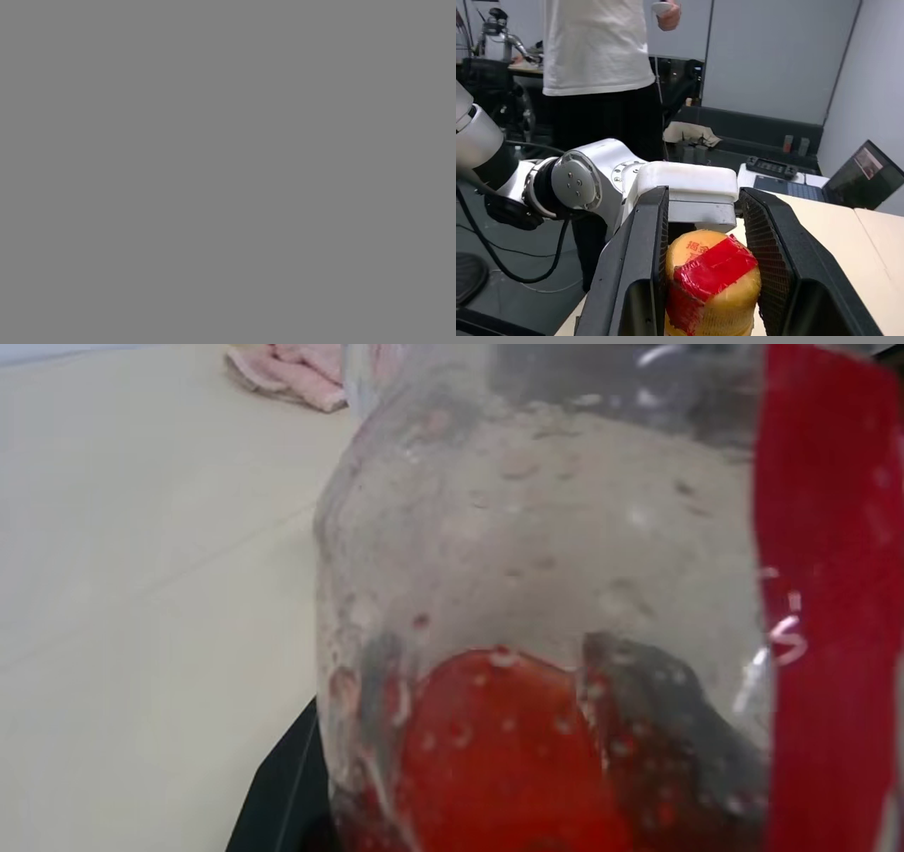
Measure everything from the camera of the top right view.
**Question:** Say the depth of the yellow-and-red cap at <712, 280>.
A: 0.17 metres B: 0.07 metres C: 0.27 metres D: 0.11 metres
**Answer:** B

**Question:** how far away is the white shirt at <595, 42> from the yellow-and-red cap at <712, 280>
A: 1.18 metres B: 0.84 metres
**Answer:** B

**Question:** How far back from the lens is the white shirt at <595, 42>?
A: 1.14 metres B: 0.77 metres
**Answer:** B

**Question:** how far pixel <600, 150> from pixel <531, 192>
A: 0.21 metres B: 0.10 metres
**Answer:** B

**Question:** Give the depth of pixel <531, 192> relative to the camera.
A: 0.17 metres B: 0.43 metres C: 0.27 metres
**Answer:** C

